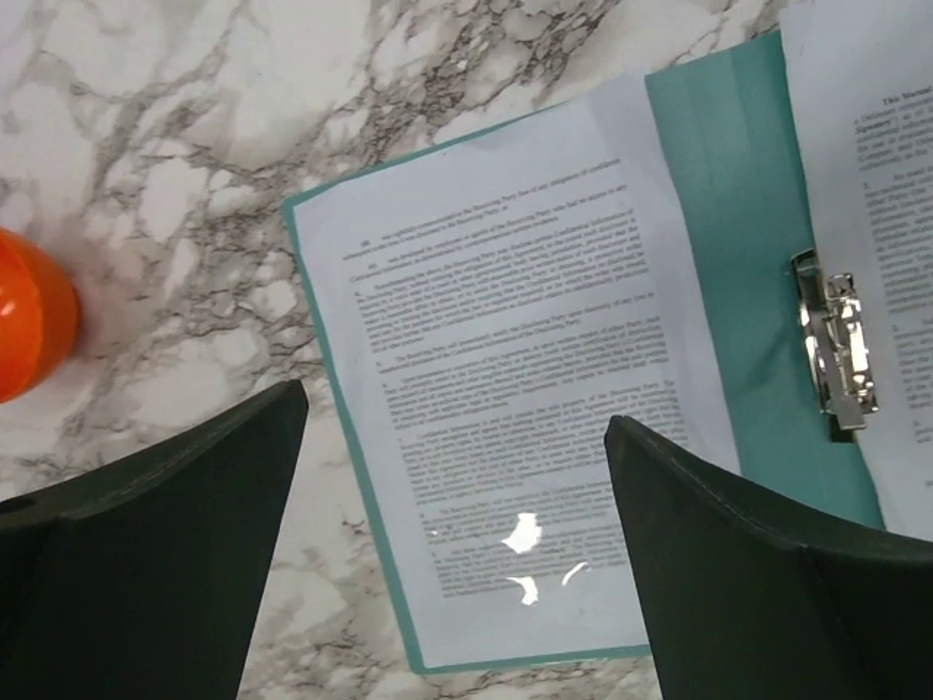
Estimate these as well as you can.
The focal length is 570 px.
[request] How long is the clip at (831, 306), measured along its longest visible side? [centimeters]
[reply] around 8.1 centimeters
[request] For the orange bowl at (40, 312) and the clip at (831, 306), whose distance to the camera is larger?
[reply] The more distant is the orange bowl.
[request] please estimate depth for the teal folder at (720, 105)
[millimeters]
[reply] 279 millimeters.
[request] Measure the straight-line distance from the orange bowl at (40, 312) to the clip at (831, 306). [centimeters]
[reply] I get 42.6 centimeters.
